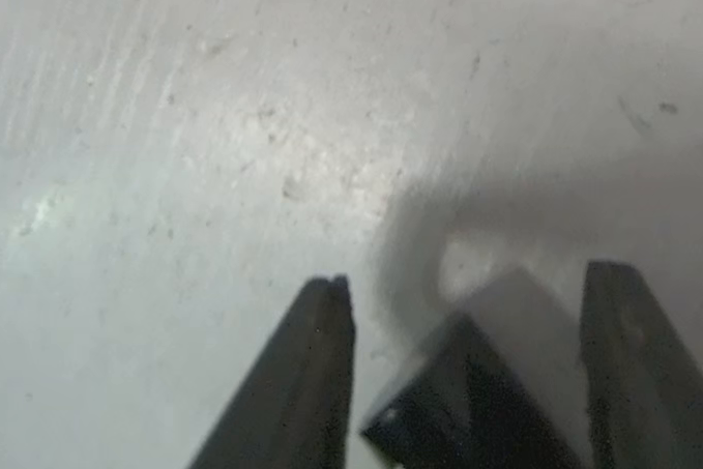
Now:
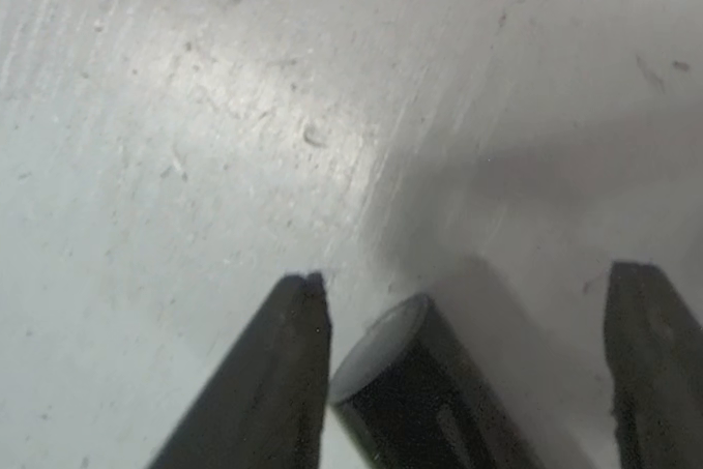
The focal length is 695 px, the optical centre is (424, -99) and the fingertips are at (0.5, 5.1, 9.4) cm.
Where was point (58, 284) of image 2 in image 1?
[56, 344]
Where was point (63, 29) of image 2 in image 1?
[59, 85]
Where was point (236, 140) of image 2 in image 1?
[218, 195]
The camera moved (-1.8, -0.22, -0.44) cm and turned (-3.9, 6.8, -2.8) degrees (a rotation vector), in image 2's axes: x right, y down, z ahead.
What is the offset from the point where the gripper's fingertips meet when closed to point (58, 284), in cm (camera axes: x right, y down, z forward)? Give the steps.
Match in image 1: (56, 344)
Lens distortion: small
Corrected for the turn = (56, 344) rotated by (3.9, -6.8, 2.8) degrees = (-61, 289)
Shift in x = -61 - 58 = -119 px
Pixels from centre = -61 - 424 = -485 px
Depth = (focal length * move right - pixels from centre * move ahead) / shift = (695 * (-1.8) - (-485) * (-0.44)) / (-119) = (-1251 - 213.4) / (-119) = -1464.4 / (-119) = 12.3 cm
Right of the camera: about -6.6 cm
Down from the camera: about 6.4 cm
From the fingertips = (right, down, depth) - fingertips = (-6.6, 6.4, 12.3) - (0.5, 5.1, 9.4) = (-7.1, 1.3, 2.9) cm
Between the fingers? no
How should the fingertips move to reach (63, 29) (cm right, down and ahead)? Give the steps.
Match in image 1: (59, 85)
Lens distortion: small
Corrected for the turn = (59, 85) rotated by (3.9, -6.8, 2.8) degrees = (-55, 26)
Shift in x = -55 - 63 = -118 px
Pixels from centre = -55 - 424 = -479 px
Depth = (focal length * move right - pixels from centre * move ahead) / shift = (695 * (-1.8) - (-479) * (-0.44)) / (-118) = (-1251 - 210.76) / (-118) = -1461.76 / (-118) = 12.4 cm
Right of the camera: about -6.5 cm
Down from the camera: about 2.1 cm
From the fingertips = (right, down, depth) - fingertips = (-6.5, 2.1, 12.4) - (0.5, 5.1, 9.4) = (-7.0, -3.0, 3.0) cm
Between the fingers? no
